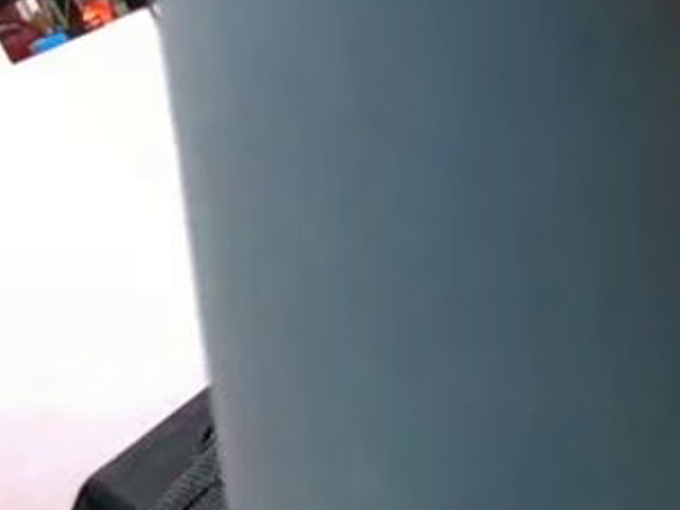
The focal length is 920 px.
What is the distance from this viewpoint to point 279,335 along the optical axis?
54 mm

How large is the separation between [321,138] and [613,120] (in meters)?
0.015

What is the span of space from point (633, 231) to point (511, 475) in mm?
16

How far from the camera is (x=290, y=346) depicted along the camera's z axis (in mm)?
54

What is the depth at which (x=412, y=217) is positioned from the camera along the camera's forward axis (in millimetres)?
46

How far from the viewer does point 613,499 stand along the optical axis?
0.157 ft

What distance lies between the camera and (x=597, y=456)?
47mm

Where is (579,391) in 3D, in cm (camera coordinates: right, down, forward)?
(1.2, 0.7, 4.6)

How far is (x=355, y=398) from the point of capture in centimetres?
5.2

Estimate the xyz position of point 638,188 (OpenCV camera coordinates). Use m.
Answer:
(0.014, -0.003, 0.041)

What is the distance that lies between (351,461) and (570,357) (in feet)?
0.051

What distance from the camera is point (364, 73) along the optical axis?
0.145 feet

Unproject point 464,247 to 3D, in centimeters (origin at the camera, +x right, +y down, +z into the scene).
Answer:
(0.6, 0.0, 4.5)

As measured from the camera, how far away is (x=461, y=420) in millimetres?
49

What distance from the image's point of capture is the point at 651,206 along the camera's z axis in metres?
0.041

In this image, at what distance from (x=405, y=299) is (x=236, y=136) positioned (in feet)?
0.043
